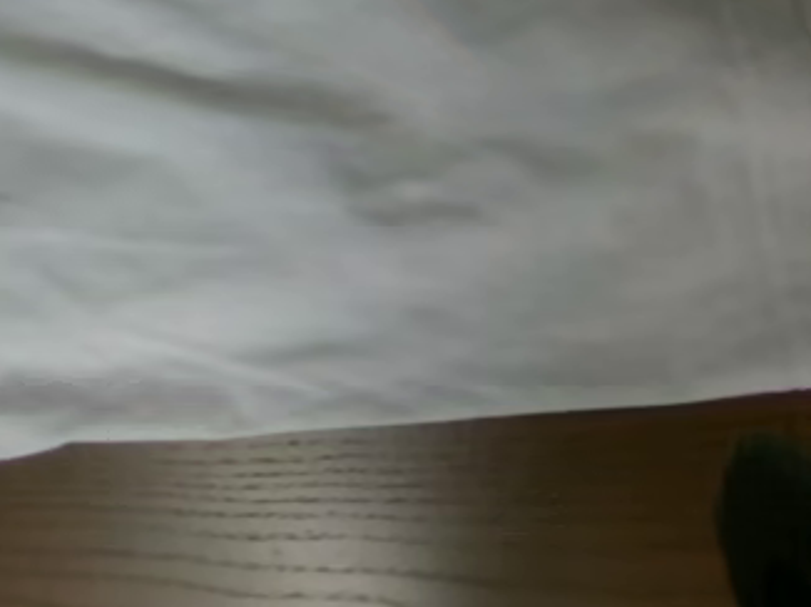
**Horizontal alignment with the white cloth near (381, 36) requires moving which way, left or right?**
Right, as far as I can tell.

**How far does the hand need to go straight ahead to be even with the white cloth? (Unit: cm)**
Still 16.9 centimetres.

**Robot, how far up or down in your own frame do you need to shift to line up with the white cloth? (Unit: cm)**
1.3 centimetres up.

